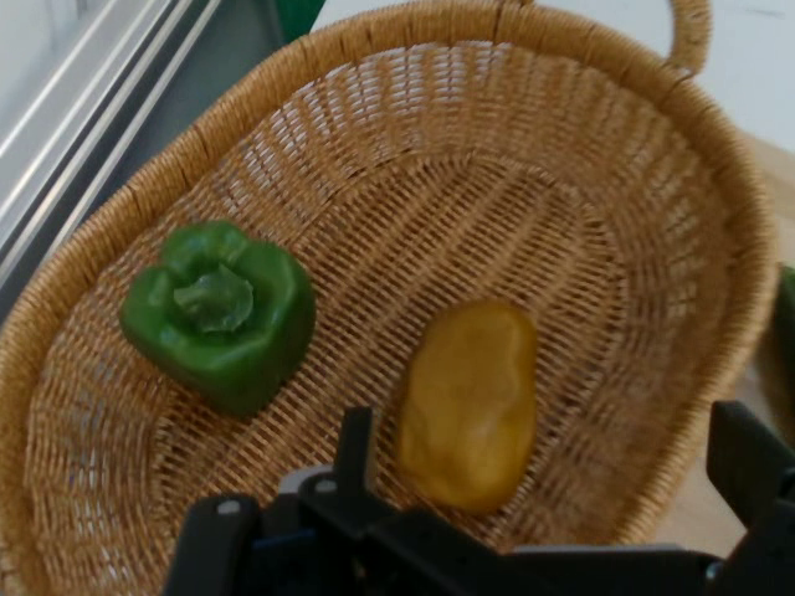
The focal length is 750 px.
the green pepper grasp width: 78 mm
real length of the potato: 88 mm
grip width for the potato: 54 mm
